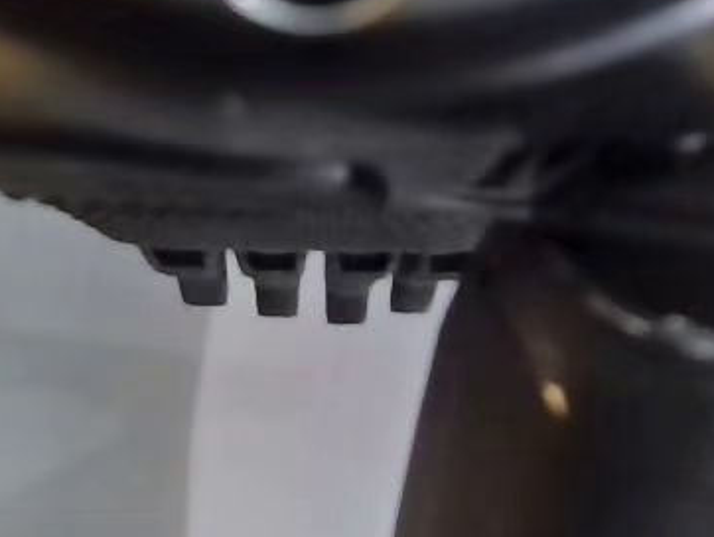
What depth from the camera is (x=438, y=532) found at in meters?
0.06

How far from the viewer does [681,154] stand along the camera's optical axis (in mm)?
58

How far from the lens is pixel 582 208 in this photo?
0.189 feet

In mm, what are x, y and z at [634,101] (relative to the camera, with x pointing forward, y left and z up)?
(54, -23, 13)

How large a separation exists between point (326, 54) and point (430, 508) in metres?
0.04

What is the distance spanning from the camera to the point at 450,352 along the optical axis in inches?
2.45

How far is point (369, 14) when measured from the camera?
50 millimetres

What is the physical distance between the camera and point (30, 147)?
53 mm

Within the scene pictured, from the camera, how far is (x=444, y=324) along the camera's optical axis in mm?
65

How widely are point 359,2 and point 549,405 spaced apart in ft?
0.12

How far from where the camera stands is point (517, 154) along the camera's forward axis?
56 millimetres

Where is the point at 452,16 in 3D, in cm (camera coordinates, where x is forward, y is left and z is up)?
(5.0, -0.7, 1.9)

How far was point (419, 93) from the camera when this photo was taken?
2.04 inches

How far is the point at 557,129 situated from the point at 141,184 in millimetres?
39

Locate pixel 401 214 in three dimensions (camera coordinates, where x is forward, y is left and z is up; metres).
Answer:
(0.065, -0.005, 0.005)

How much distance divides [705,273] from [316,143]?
3.5 centimetres

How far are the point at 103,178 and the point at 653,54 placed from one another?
0.159ft
